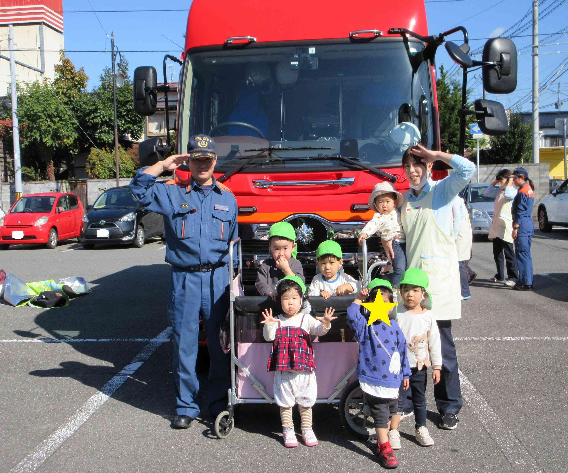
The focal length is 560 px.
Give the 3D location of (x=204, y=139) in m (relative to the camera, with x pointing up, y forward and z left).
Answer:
(0.69, 4.02, 0.57)

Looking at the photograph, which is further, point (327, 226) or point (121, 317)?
point (121, 317)

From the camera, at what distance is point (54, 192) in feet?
60.9

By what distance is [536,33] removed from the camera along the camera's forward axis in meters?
24.9

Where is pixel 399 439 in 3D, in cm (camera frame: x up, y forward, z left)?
(-134, 373, -77)

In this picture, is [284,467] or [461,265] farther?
[461,265]

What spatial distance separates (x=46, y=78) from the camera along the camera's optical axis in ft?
113

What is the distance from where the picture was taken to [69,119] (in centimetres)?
3347

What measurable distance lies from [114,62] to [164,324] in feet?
75.5

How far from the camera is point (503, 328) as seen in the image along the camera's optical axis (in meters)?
6.69

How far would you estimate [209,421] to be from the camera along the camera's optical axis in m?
4.17

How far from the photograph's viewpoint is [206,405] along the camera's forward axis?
14.8 feet

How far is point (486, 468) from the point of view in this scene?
3332mm

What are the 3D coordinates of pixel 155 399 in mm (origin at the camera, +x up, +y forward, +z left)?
(-1331, 4621, 1053)

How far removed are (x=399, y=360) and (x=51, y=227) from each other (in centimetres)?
1567

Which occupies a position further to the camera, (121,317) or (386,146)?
(121,317)

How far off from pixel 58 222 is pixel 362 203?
1499 centimetres

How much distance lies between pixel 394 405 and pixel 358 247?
1.34 meters

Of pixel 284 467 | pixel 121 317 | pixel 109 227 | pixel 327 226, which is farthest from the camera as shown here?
pixel 109 227

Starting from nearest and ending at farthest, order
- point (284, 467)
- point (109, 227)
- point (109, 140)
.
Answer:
point (284, 467)
point (109, 227)
point (109, 140)

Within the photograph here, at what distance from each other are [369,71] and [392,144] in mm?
712

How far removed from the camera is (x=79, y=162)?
3712cm

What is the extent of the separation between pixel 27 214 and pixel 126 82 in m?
19.6
